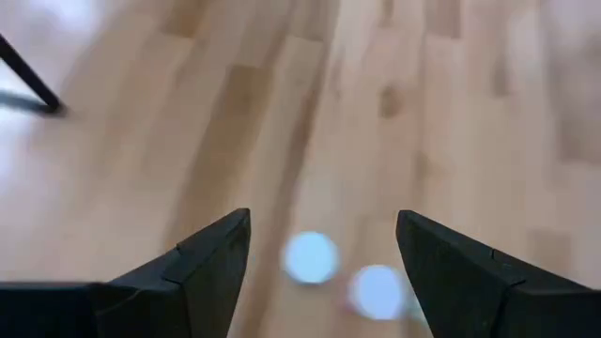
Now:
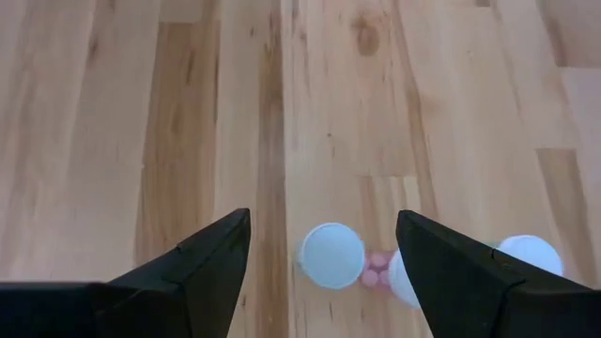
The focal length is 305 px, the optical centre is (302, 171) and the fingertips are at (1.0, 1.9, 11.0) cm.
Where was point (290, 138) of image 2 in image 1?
[307, 176]
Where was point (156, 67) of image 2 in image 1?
[217, 97]
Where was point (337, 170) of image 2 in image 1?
[340, 209]
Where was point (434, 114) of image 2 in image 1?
[436, 178]
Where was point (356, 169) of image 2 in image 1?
[358, 212]
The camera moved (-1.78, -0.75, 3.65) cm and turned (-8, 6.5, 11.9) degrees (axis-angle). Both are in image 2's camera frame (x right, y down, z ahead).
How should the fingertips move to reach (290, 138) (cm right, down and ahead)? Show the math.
In image 1: (307, 176)
Lens distortion: small
With the camera's turn undone = (307, 176) rotated by (8, -6.5, -11.9) degrees = (269, 136)
Parallax in x = 269 - 290 = -21 px
Pixels from centre = 269 - 302 = -33 px
Depth = (focal length * move right - pixels from centre * move ahead) / parallax = (305 * (-1.78) - (-33) * 3.65) / (-21) = (-542.9 - (-120.45)) / (-21) = -422.45 / (-21) = 20.1 cm
Right of the camera = (x - centre x) * depth / focal length = (290 - 302) * 20.1 / 305 = -0.8 cm
Down from the camera = (y - centre y) * depth / focal length = (138 - 171) * 20.1 / 305 = -2.2 cm
Offset = (right, down, depth) - fingertips = (-0.8, -2.2, 20.1) - (1.0, 1.9, 11.0) = (-1.8, -4.1, 9.1) cm
Between the fingers? no
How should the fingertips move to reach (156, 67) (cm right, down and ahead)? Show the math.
In image 1: (217, 97)
Lens distortion: small
With the camera's turn undone = (217, 97) rotated by (8, -6.5, -11.9) degrees = (154, 71)
Parallax in y = 71 - 67 = 4 px, too small to triangulate
Estimated depth ≈ 20.4 cm
Right of the camera = (x - centre x) * depth / focal length = (156 - 302) * 20.4 / 305 = -9.8 cm
Down from the camera = (y - centre y) * depth / focal length = (67 - 171) * 20.4 / 305 = -7.0 cm
Offset = (right, down, depth) - fingertips = (-9.8, -7.0, 20.4) - (1.0, 1.9, 11.0) = (-10.8, -8.9, 9.4) cm
Between the fingers? no
